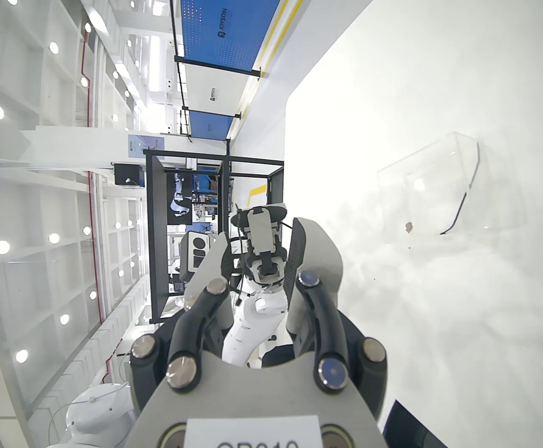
From the spot at (244, 64), how far is the curved black strip seen at (467, 192), in m? 3.07m
Let me check the distance from the spot at (230, 137) to the spot at (116, 367). I need it in m. 5.08m
Does the curved black strip seen at (467, 192) appear closer to the camera than the spot at (256, 85) in this picture? Return a boolean. true
Compare the depth of the spot at (116, 367) and the spot at (439, 313). Which is farther? the spot at (116, 367)
Under 8m from the camera, the spot at (79, 116)? Return a boolean. true
Depth to the spot at (244, 64), please. I need it in m. 2.51m
please estimate depth for the spot at (230, 137)
I need it in m. 4.48m
what is distance between the spot at (47, 148) and the spot at (439, 313)
I need it in m. 3.87m
